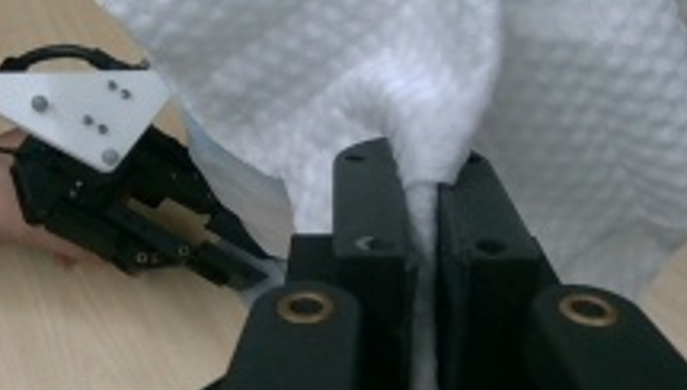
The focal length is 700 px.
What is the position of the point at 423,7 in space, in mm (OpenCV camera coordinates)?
(12, -28, 103)

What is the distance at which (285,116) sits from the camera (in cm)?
12.6

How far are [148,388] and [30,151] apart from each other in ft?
0.46

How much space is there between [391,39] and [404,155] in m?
0.02

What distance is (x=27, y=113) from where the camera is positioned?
282 mm

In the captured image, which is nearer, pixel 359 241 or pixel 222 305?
pixel 359 241

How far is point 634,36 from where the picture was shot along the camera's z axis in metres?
0.11

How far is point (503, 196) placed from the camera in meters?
0.09

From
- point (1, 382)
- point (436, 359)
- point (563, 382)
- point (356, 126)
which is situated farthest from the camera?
point (1, 382)

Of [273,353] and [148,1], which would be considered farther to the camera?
[148,1]

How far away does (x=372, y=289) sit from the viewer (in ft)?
0.25

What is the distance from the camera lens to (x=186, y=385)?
1.241ft

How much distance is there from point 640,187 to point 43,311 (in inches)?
14.37

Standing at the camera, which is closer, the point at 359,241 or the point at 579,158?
the point at 359,241

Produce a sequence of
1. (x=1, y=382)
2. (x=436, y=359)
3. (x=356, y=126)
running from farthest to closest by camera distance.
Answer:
(x=1, y=382)
(x=356, y=126)
(x=436, y=359)

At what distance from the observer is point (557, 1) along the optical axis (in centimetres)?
10.7

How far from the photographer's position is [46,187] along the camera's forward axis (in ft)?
1.09

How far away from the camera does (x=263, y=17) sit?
110mm

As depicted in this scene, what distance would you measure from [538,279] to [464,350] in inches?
0.44

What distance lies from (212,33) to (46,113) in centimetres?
20.4

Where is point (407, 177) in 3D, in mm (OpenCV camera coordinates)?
(9, -3, 96)

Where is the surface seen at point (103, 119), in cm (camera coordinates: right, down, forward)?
(-10.4, -3.3, 29.9)
